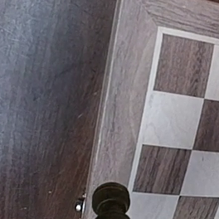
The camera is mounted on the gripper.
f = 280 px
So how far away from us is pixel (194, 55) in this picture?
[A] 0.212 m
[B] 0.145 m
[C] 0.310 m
B
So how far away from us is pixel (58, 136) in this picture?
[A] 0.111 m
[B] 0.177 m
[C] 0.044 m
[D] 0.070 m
B
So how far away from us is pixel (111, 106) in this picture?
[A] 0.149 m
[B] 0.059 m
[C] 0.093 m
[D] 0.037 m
A
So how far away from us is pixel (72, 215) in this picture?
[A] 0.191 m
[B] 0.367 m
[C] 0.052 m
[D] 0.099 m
A
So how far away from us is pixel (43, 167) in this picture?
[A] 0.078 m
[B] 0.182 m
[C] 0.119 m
B
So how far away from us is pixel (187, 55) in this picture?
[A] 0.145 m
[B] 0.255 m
A
